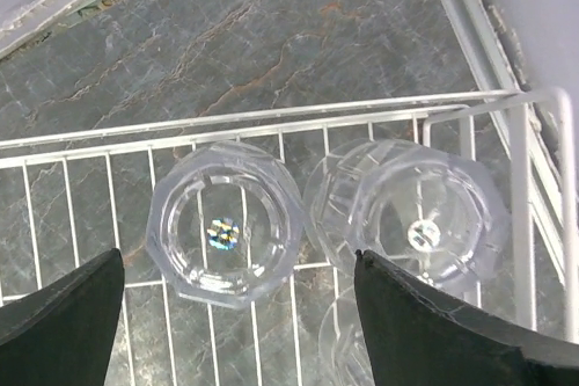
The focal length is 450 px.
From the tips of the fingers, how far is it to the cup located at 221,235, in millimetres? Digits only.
41

